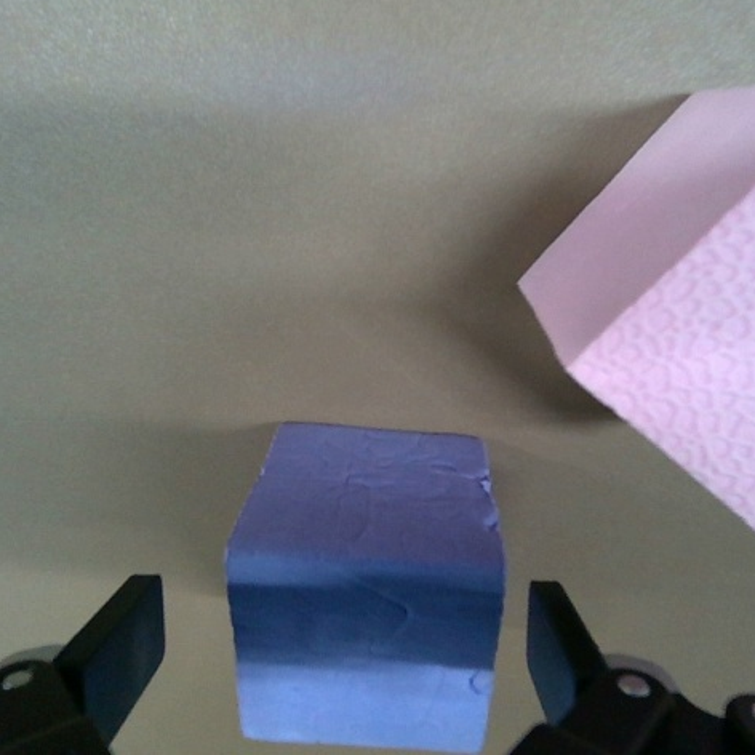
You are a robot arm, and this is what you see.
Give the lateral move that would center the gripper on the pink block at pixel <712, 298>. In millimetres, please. right by 63 millimetres
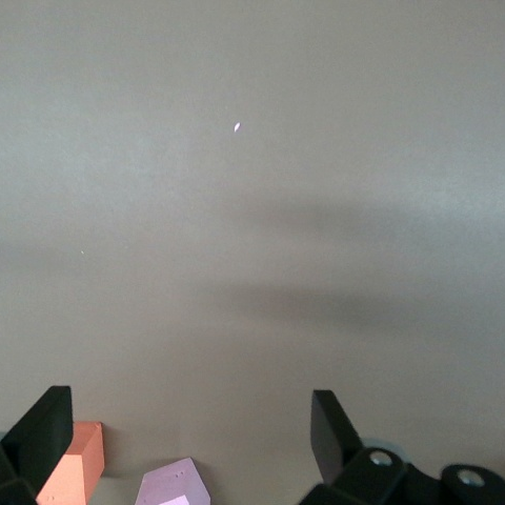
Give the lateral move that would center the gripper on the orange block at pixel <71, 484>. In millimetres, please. left by 141 millimetres
